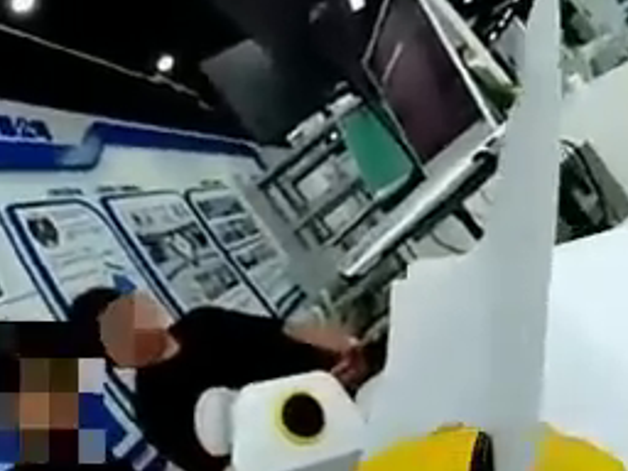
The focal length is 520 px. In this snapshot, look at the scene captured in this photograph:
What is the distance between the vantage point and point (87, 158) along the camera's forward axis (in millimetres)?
2807

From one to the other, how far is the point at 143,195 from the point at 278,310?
1.289 metres

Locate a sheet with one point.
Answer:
(523, 236)

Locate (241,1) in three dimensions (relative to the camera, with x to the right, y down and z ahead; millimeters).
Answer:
(-165, -440, 934)

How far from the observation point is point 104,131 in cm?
317.3

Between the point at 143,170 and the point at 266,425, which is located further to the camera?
the point at 143,170

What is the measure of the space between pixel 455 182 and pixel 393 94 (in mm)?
343

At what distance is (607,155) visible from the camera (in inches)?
65.70

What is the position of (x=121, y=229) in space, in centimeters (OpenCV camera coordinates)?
(-105.9, -1.4, 268.0)

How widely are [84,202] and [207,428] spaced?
255.9 centimetres

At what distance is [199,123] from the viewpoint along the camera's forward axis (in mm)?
4869

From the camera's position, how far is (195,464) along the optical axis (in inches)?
46.24

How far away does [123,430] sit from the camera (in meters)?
1.842

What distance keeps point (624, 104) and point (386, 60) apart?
1.312 m

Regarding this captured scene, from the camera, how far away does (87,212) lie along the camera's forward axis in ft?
8.169

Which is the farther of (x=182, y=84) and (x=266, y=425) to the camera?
(x=182, y=84)

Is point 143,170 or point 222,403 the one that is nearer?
point 222,403

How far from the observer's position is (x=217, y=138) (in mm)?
5168
